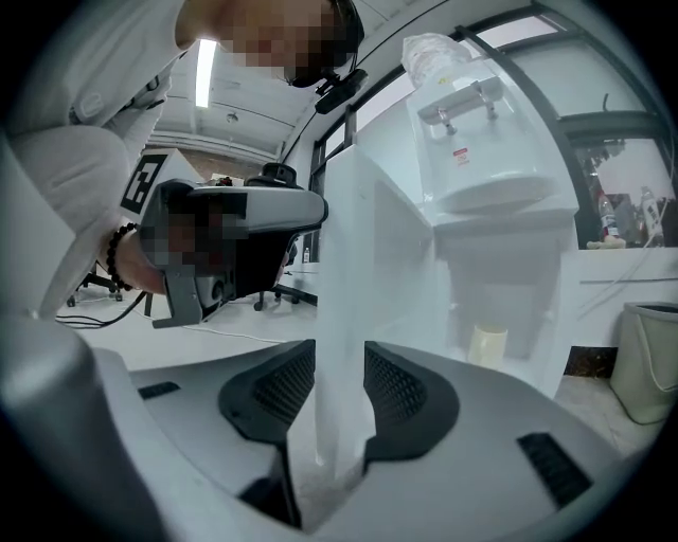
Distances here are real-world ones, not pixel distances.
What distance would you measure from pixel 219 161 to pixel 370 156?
3.143 metres

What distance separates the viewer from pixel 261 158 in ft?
9.231

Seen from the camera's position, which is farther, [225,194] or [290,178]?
[290,178]

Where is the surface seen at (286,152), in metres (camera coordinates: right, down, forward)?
(-1.022, -2.371, 2.909)

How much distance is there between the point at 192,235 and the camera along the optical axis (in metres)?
0.093

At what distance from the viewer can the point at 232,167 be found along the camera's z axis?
271.8 centimetres

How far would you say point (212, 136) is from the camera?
2.316 meters

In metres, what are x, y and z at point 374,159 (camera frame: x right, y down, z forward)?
(0.393, -1.050, 1.398)

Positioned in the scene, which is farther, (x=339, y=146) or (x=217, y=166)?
(x=217, y=166)

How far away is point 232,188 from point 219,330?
79.2cm

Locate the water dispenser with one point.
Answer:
[487,169]

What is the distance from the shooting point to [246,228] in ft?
0.326

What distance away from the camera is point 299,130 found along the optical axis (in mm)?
2351

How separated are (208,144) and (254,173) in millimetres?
1146

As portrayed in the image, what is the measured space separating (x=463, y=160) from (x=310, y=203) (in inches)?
15.13

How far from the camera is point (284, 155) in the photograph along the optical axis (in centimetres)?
297.0

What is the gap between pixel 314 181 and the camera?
95.31 inches

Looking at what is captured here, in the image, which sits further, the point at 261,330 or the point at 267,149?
the point at 267,149

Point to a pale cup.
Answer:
(488,345)
